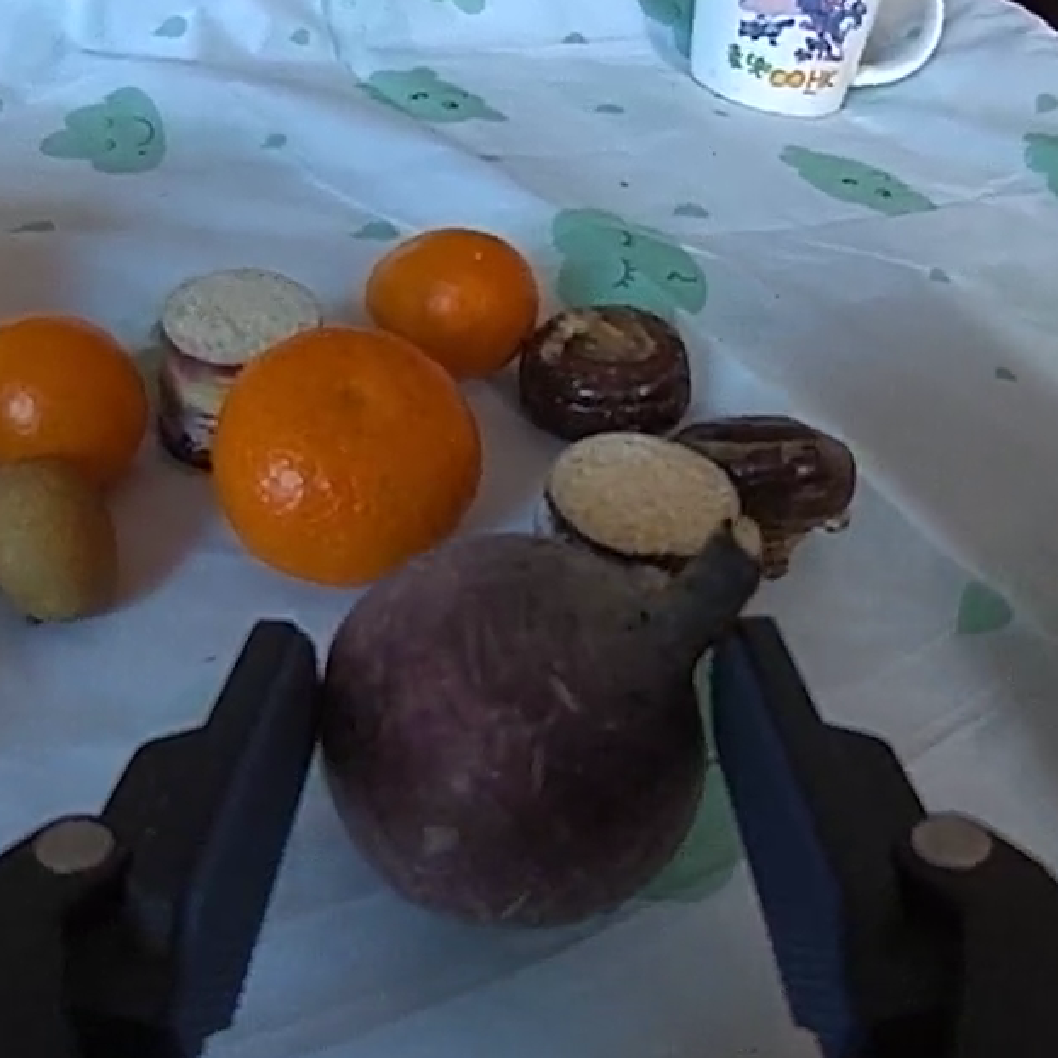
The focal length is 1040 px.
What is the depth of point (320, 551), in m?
0.167
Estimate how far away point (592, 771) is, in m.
0.102
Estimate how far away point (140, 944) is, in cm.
6.6
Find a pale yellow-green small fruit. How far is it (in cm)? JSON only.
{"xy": [46, 536], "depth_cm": 15.6}
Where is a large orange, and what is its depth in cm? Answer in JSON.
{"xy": [349, 458], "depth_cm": 16.6}
